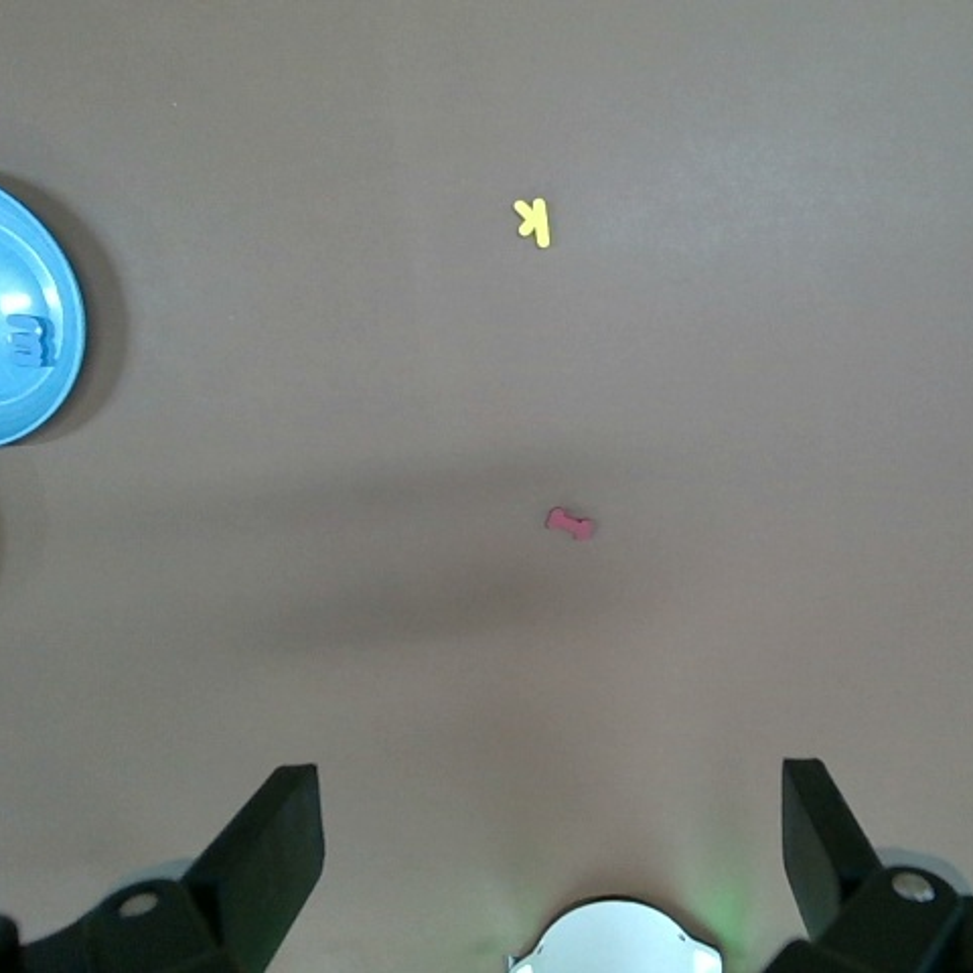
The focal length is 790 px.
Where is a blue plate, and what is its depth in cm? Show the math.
Pixel: (15, 292)
Edge pixels: (17, 201), (17, 438)
Apparent span = 438 - 201 = 237 px
Actual span ≈ 16.7 cm
Distance from the camera = focal length · actual span / apparent span = 790 · 16.7 / 237 = 55.7 cm
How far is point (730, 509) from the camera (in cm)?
60.9
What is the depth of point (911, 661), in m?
0.64
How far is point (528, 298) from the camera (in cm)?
57.3
